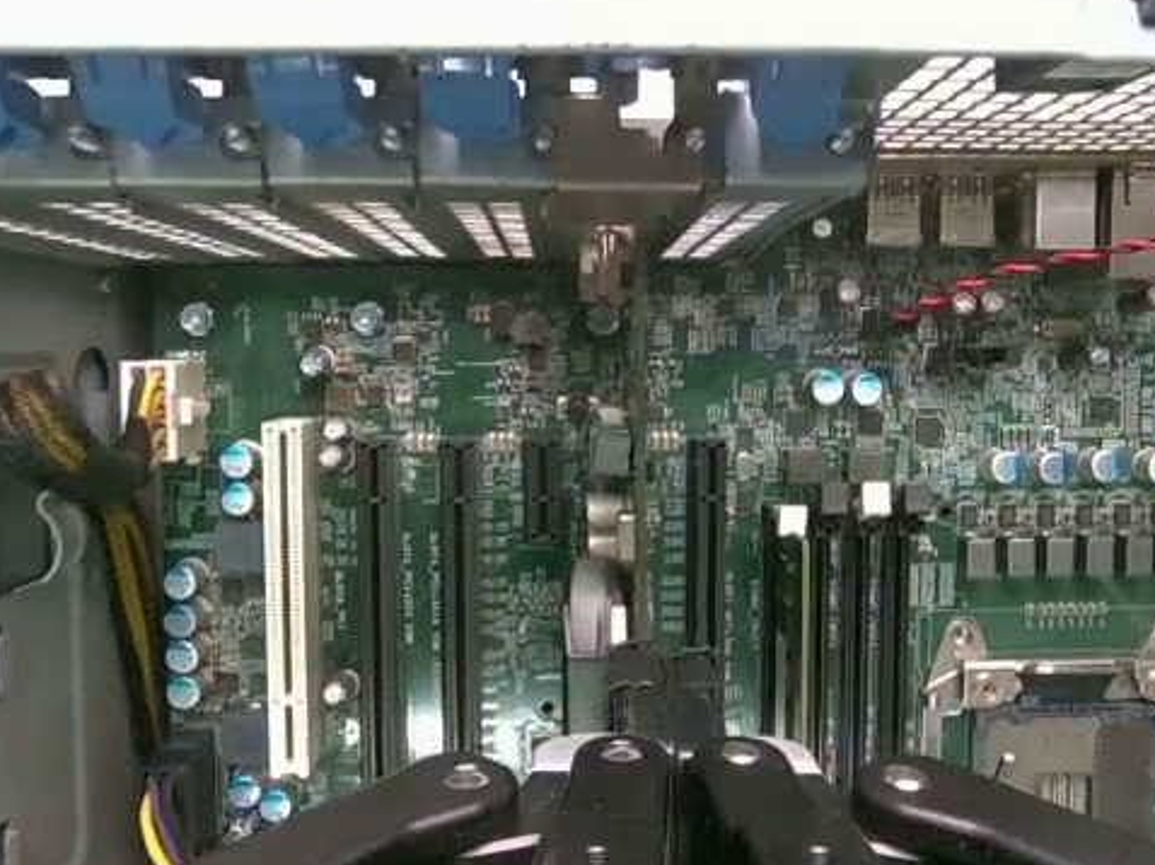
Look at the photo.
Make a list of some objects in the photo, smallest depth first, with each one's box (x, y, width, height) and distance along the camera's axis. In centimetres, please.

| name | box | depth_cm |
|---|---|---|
| blue plastic clip | [72, 53, 133, 97] | 11.4 |
| blue plastic clip | [246, 56, 116, 91] | 11.6 |
| blue plastic clip | [418, 56, 104, 89] | 11.6 |
| blue plastic clip | [749, 56, 99, 91] | 11.7 |
| white PCI slot | [261, 418, 63, 360] | 22.4 |
| blue capacitor | [217, 440, 44, 41] | 22.8 |
| blue capacitor | [217, 481, 39, 38] | 22.9 |
| black RAM slot | [522, 437, 43, 107] | 22.9 |
| blue capacitor | [162, 558, 48, 44] | 22.9 |
| black PCIe slot | [437, 440, 44, 311] | 23.0 |
| blue capacitor | [225, 773, 38, 39] | 23.2 |
| blue capacitor | [259, 788, 36, 36] | 23.3 |
| black PCIe slot | [684, 440, 43, 212] | 23.3 |
| black PCIe slot | [355, 437, 53, 341] | 23.4 |
| blue capacitor | [851, 370, 33, 38] | 23.6 |

